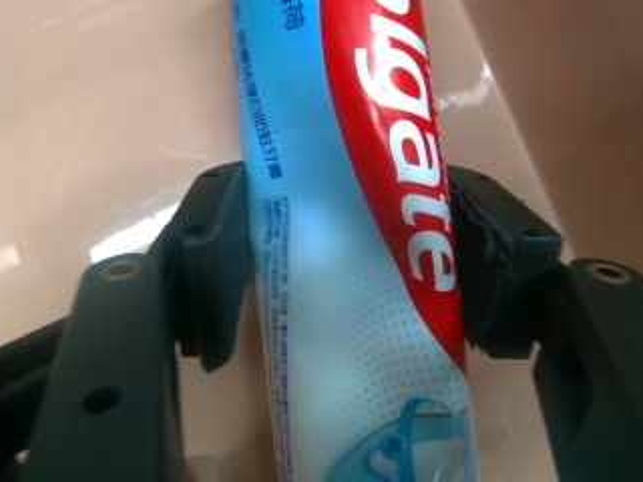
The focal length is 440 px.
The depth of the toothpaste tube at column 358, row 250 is 9.5cm.
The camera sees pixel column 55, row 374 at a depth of 5.6cm.
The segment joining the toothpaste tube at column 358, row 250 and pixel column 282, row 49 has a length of 4.5cm.
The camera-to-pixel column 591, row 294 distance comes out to 7.4cm.
